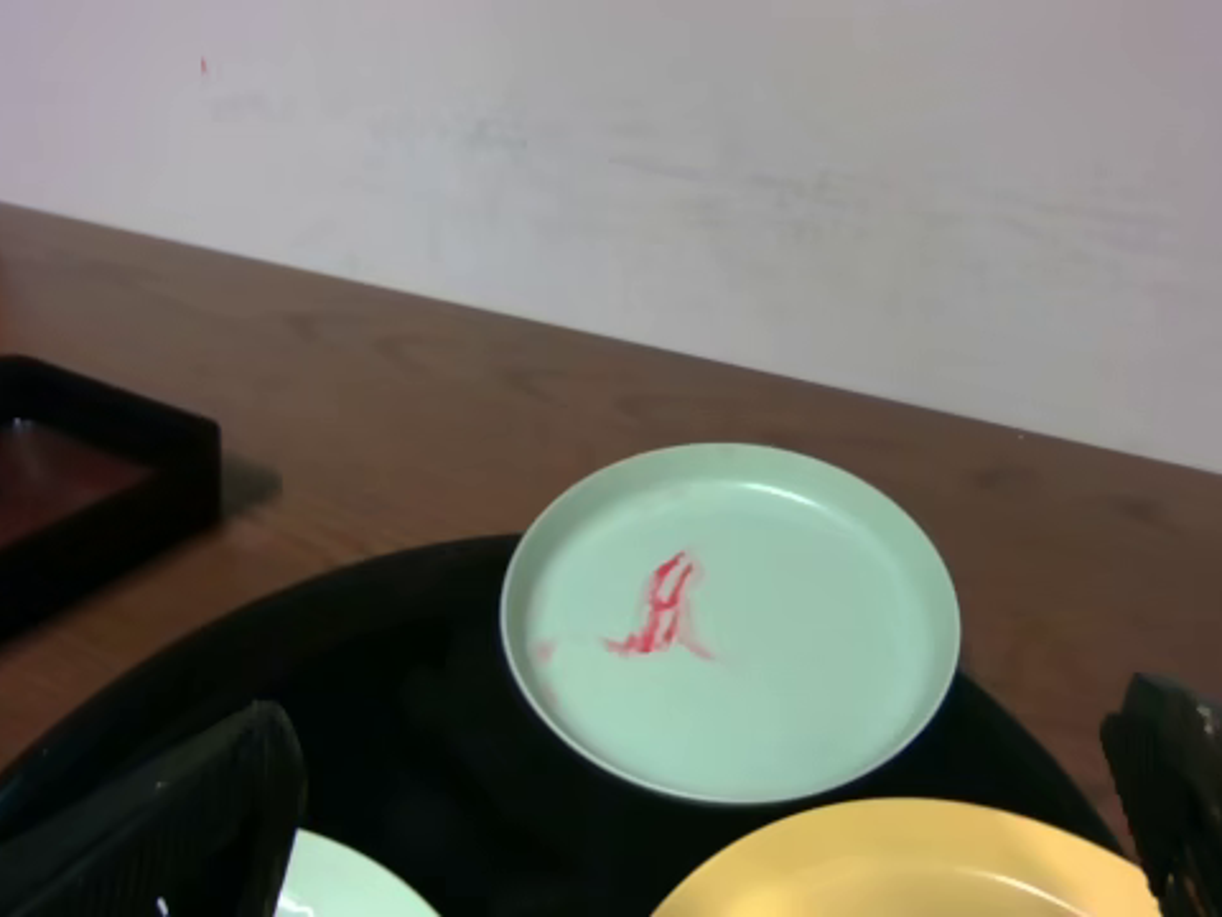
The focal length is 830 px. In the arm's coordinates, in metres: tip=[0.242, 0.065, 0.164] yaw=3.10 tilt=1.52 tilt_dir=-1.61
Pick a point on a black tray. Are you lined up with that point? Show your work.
Black tray: pixel (454, 790)
Spot straight below the gripper: below the picture
Offset right in the picture ≈ -0.066 m
Offset up in the picture ≈ 0.129 m
Picture right, in the arm's axes = (cos(yaw), sin(yaw)) = (cos(3.10), sin(3.10)) = (-0.999, 0.042)
Picture up, in the arm's axes = (-sin(yaw), cos(yaw)) = (-0.042, -0.999)
Move = offset right × picture right + offset up × picture up = -0.066 × (-0.999, 0.042) + 0.129 × (-0.042, -0.999) = (0.061, -0.132) m
New position = tip + move = (0.242, 0.065) + (0.061, -0.132) = (0.303, -0.067) m
Length of the move = √(0.061² + (-0.132)²) = 0.145 m
Lined up (within 0.02 m)? 0.145 ≥ 0.02, so no
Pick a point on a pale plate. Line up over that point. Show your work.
Pale plate: pixel (731, 622)
Spot straight below the gripper: below the picture
Offset right in the picture ≈ 0.031 m
Offset up in the picture ≈ 0.209 m
Picture right, in the arm's axes = (cos(yaw), sin(yaw)) = (cos(3.10), sin(3.10)) = (-0.999, 0.042)
Picture up, in the arm's axes = (-sin(yaw), cos(yaw)) = (-0.042, -0.999)
Move = offset right × picture right + offset up × picture up = 0.031 × (-0.999, 0.042) + 0.209 × (-0.042, -0.999) = (-0.040, -0.207) m
New position = tip + move = (0.242, 0.065) + (-0.040, -0.207) = (0.202, -0.142) m
Length of the move = √((-0.040)² + (-0.207)²) = 0.211 m
Already lined up (within 0.02 m)? 0.211 ≥ 0.02, so no
